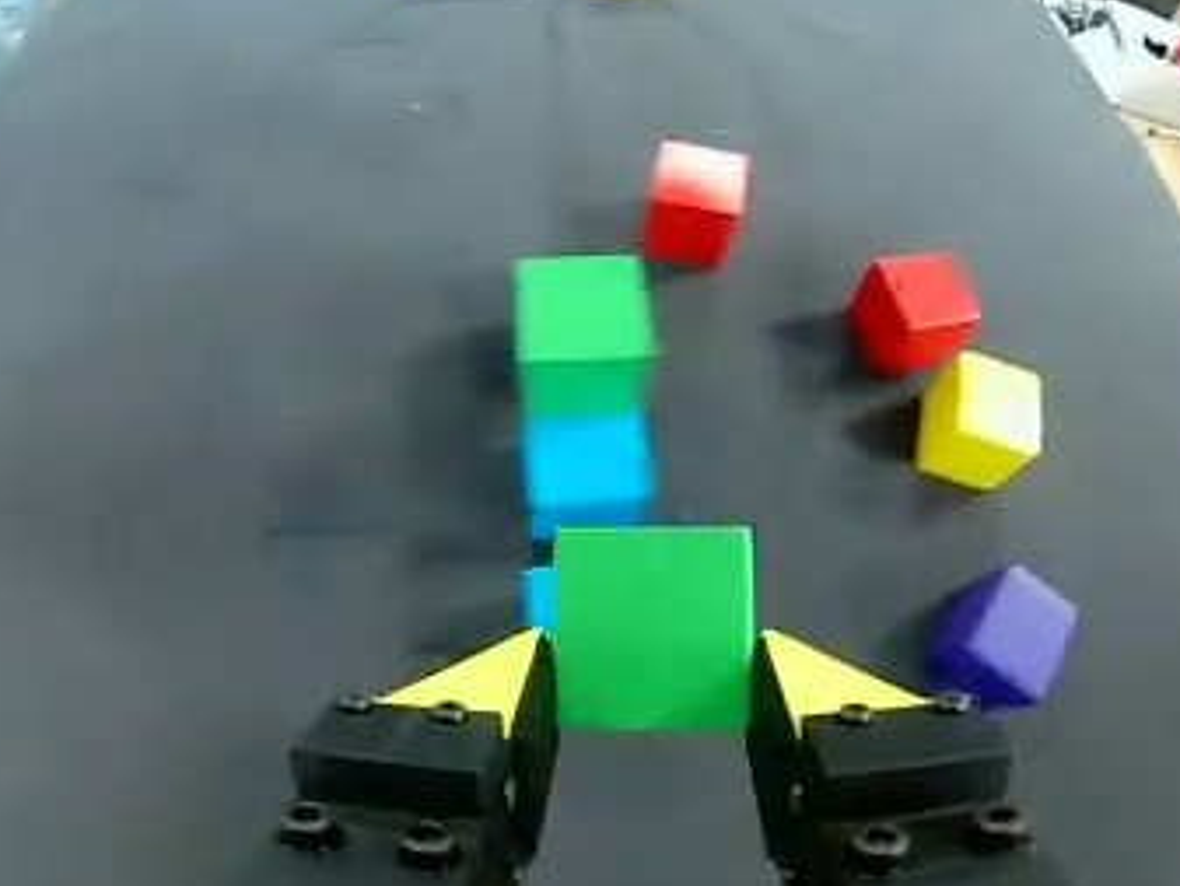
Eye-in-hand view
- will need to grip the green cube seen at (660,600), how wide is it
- 0.028 m
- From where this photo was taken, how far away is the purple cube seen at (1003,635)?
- 0.176 m
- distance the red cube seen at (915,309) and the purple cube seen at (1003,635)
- 0.107 m
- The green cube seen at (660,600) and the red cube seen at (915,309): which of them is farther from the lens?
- the red cube
